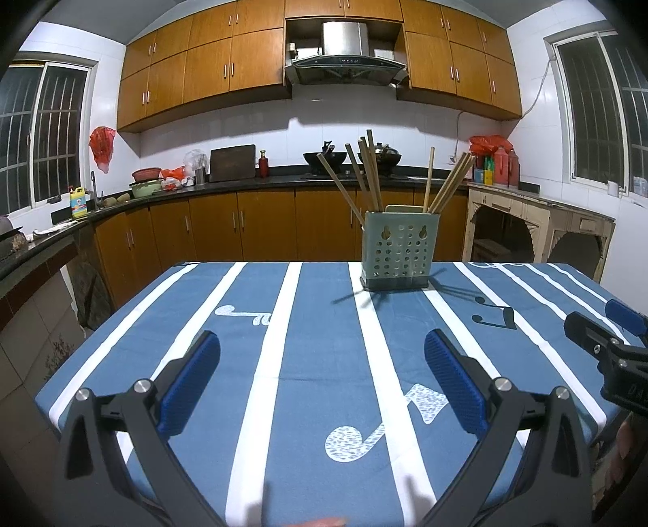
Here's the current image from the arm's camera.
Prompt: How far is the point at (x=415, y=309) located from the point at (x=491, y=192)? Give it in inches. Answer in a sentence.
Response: The distance separating the point at (x=415, y=309) and the point at (x=491, y=192) is roughly 48 in.

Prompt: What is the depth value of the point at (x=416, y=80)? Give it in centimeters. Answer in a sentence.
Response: The point at (x=416, y=80) is at a depth of 136 cm.

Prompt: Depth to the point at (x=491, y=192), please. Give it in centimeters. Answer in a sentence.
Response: Looking through the camera, the point at (x=491, y=192) is about 115 cm away.

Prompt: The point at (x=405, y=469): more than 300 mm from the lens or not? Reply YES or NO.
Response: NO

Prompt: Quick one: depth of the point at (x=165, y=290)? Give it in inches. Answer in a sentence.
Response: In this image, the depth of the point at (x=165, y=290) is roughly 17 in.

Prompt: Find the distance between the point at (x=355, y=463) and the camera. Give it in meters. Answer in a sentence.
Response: Looking through the camera, the point at (x=355, y=463) is about 0.16 m away.

